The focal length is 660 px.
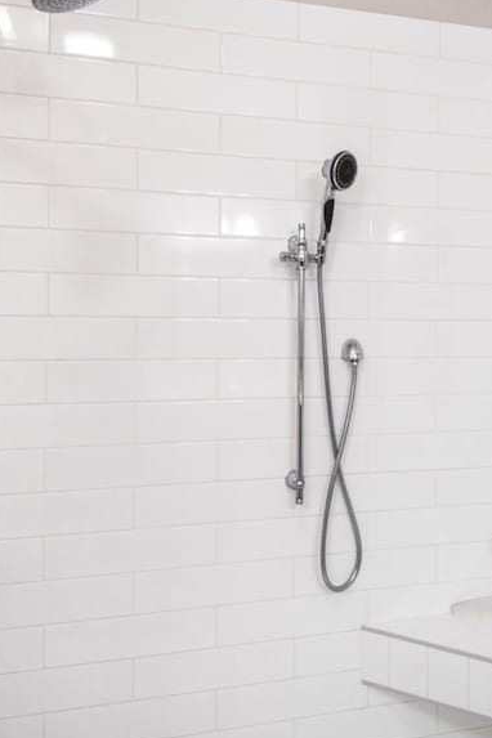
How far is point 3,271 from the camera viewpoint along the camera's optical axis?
5.39 feet

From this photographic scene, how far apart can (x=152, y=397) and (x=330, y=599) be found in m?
0.74

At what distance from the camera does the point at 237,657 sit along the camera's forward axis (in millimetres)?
1783

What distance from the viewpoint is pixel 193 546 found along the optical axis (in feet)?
5.74

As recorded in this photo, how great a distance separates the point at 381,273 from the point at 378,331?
6.4 inches

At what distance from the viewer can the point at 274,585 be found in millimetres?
1794

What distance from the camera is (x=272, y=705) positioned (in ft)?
5.90

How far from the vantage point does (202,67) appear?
5.58 ft

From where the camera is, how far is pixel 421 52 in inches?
71.1

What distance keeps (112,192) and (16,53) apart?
15.3 inches

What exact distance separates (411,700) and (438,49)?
1.85m

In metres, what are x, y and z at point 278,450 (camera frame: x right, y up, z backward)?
(0.09, -0.22, -1.78)

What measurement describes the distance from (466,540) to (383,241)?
0.90m

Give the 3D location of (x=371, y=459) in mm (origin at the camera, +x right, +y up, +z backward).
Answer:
(351, -249, -1831)

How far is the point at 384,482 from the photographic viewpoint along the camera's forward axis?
1.84m

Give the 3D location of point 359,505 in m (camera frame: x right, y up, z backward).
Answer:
(0.32, -0.38, -1.82)

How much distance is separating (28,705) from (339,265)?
53.0 inches

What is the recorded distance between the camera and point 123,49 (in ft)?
5.44
